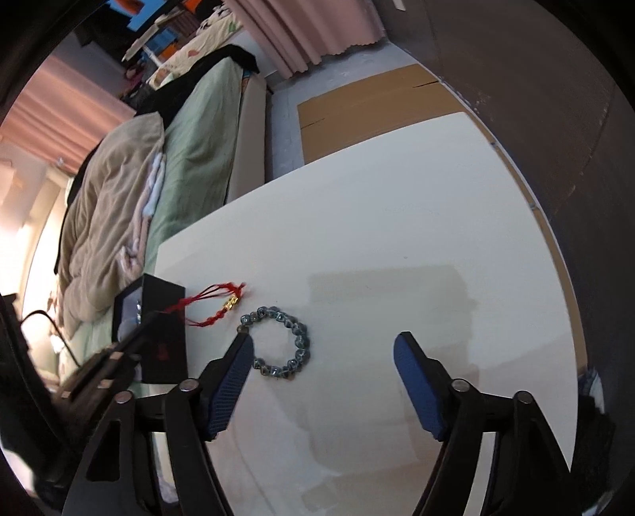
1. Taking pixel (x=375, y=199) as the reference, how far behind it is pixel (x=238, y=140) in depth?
48.4 centimetres
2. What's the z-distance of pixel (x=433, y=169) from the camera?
16.6 centimetres
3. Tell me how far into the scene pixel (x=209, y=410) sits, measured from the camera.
6.3 centimetres
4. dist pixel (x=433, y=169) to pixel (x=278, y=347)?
18.7 centimetres
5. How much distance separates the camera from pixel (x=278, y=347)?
18.4 centimetres
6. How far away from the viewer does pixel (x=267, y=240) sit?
22.2 centimetres
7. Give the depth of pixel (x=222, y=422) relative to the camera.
6.8 centimetres
